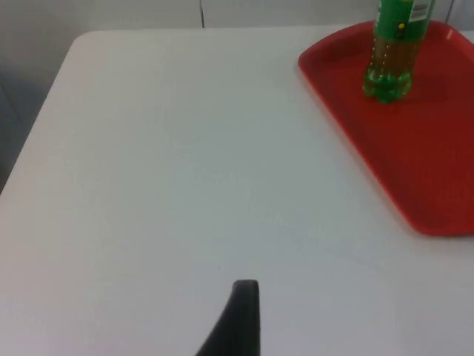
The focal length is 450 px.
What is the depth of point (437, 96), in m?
0.612
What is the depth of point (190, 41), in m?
0.730
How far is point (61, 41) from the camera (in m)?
0.775
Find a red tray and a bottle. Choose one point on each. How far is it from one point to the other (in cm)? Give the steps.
Red tray: pixel (415, 140), depth ≈ 56.0 cm
Bottle: pixel (402, 21), depth ≈ 51.4 cm
Gap in the image plane ≈ 13.2 cm
Depth gap = 56.0 − 51.4 = 4.6 cm
Distance = √(gap in the image plane² + depth gap²) = √(13.2² + 4.6²) = 14.0 cm
